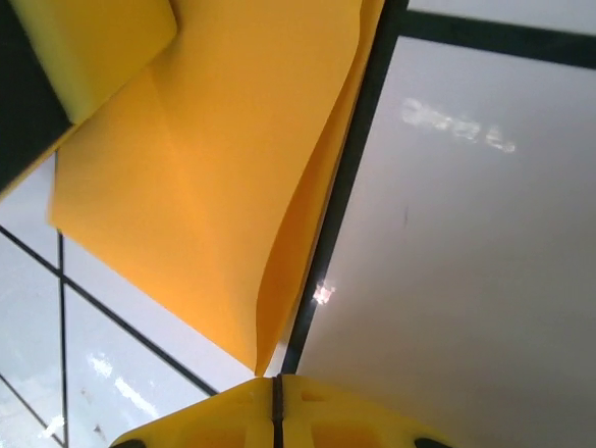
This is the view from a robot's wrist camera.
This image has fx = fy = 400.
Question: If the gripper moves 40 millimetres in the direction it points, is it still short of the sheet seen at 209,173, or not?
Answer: no

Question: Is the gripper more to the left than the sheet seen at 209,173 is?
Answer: no

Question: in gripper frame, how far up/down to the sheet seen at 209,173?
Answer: up: 46 millimetres

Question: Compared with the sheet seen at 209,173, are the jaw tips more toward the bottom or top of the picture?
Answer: bottom

